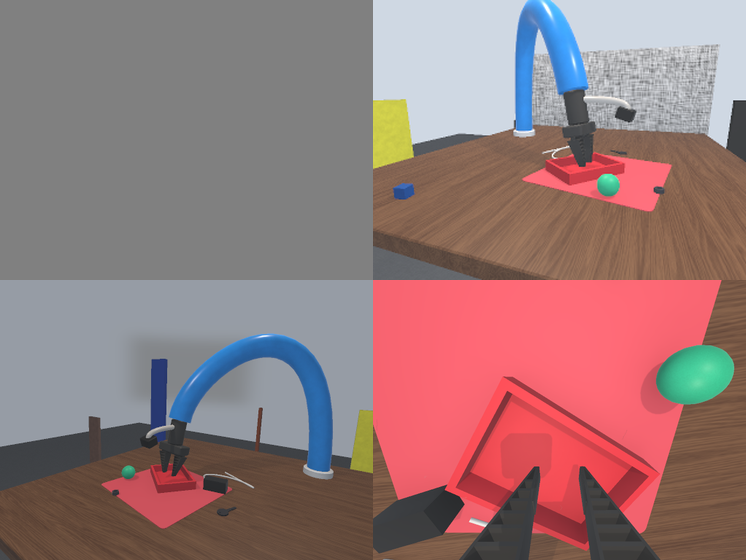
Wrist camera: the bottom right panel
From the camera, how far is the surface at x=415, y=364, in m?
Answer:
Around 0.112 meters.
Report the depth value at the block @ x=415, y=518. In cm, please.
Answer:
Around 11.6 centimeters.
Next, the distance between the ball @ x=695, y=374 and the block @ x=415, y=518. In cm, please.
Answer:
Around 23.0 centimeters.
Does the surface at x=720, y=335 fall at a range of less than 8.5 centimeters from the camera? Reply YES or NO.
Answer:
NO.
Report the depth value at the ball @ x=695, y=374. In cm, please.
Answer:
Around 8.5 centimeters.
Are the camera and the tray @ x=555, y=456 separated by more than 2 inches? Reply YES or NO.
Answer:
YES.
